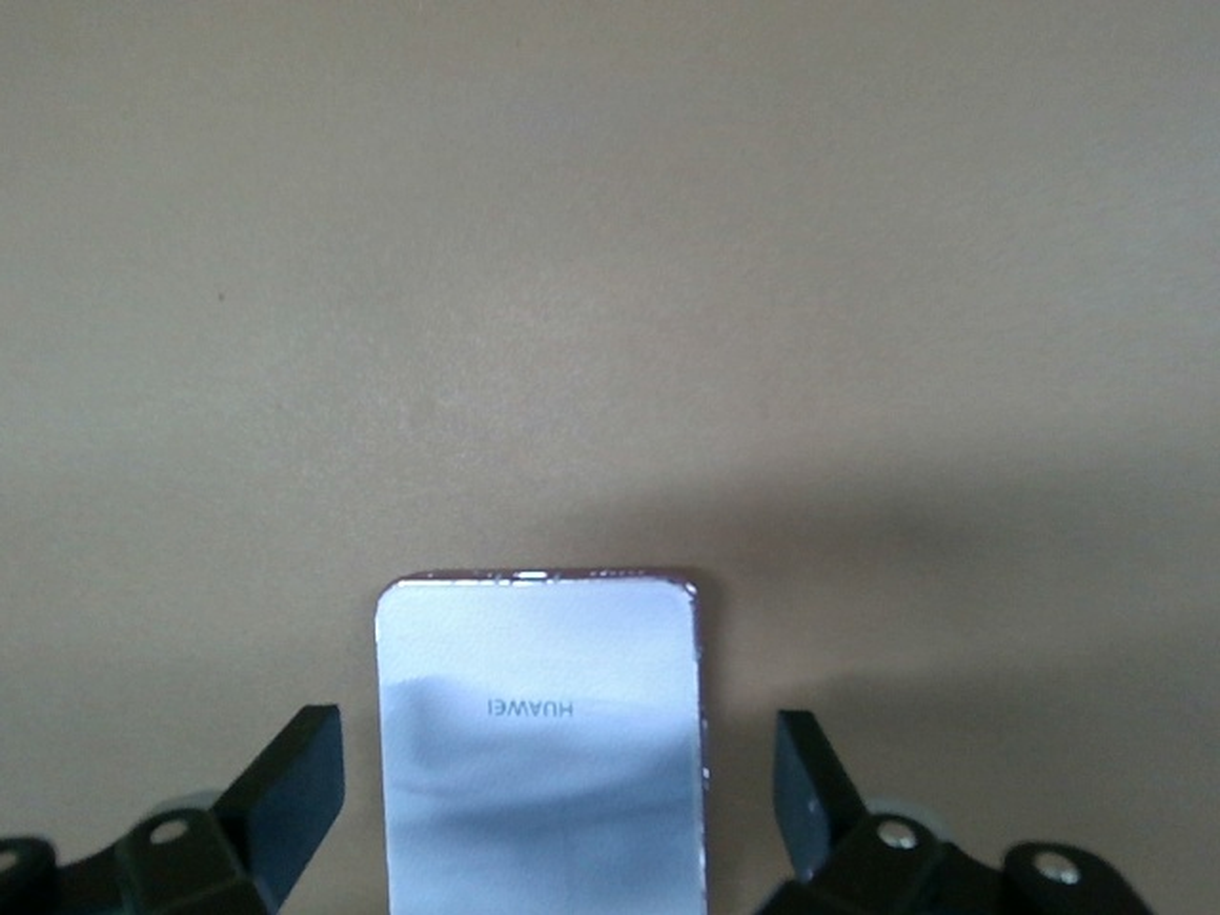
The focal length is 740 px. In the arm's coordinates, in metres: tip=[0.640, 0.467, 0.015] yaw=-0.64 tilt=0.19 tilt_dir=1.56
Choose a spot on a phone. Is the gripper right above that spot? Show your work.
Phone: at (542, 736)
Where the gripper would land: (568, 725)
Offset right in the picture ≈ -0.007 m
Offset up in the picture ≈ -0.003 m
Picture right, in the arm's axes = (cos(yaw), sin(yaw)) = (cos(-0.64), sin(-0.64)) = (0.802, -0.597)
Picture up, in the arm's axes = (-sin(yaw), cos(yaw)) = (0.597, 0.802)
Move = offset right × picture right + offset up × picture up = -0.007 × (0.802, -0.597) + (-0.003) × (0.597, 0.802) = (-0.007, 0.002) m
Goal = tip + move = (0.640, 0.467) + (-0.007, 0.002) = (0.633, 0.469) m
Length of the move = √((-0.007)² + 0.002²) = 0.007 m
Lined up (within 0.02 m)? 0.007 < 0.02, so yes
